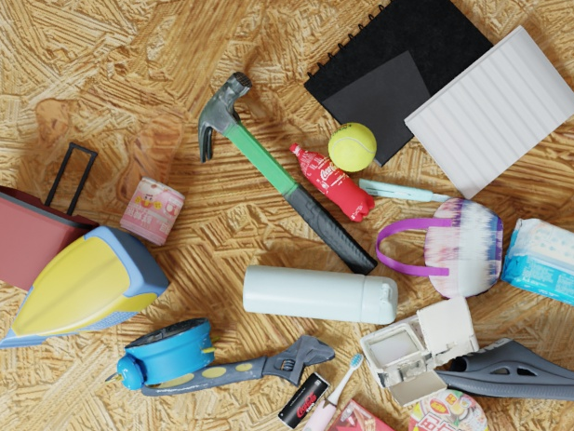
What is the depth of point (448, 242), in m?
1.134
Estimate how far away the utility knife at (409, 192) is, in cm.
119.1
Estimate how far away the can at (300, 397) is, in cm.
117.1
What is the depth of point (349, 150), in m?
1.127
